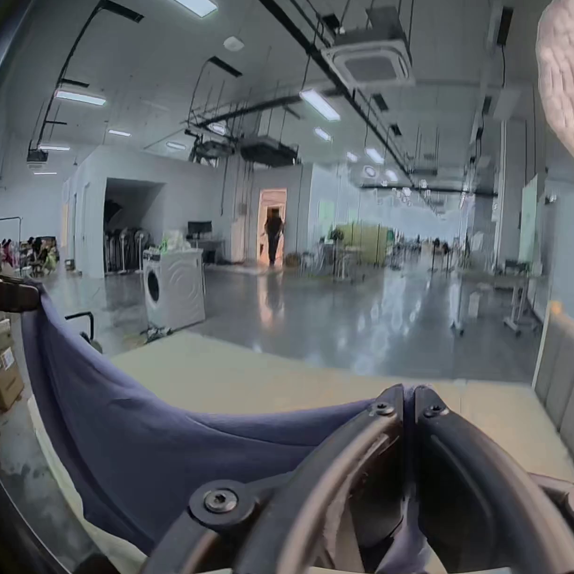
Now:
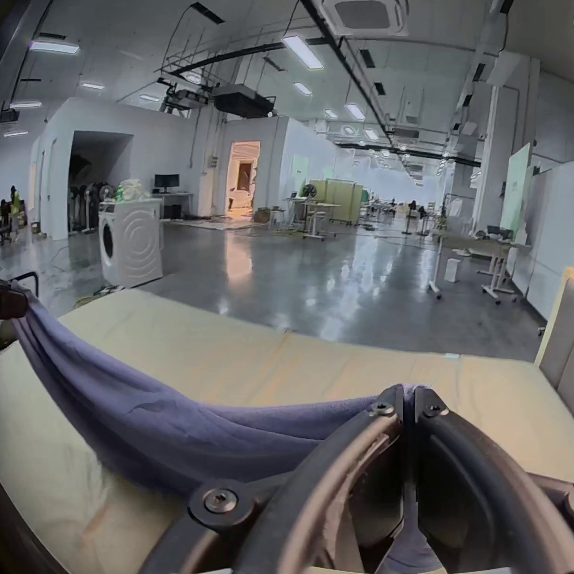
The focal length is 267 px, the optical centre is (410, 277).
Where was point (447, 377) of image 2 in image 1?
[453, 397]
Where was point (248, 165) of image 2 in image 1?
[276, 210]
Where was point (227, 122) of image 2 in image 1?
[254, 170]
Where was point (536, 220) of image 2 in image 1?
[550, 249]
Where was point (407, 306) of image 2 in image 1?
[433, 342]
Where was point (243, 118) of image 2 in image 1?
[268, 166]
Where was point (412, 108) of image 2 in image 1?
[428, 146]
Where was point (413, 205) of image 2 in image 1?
[437, 241]
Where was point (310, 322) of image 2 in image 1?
[342, 360]
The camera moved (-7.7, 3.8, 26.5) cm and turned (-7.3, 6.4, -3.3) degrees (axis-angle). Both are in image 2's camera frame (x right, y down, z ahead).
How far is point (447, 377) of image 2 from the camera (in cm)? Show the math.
Same point in image 1: (453, 397)
Lens distortion: too large to triangulate
Depth by eye ≈ 79.8 cm
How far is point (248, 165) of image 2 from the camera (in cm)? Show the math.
Same point in image 1: (276, 210)
Lens distortion: too large to triangulate
Depth by eye ≈ 608.5 cm
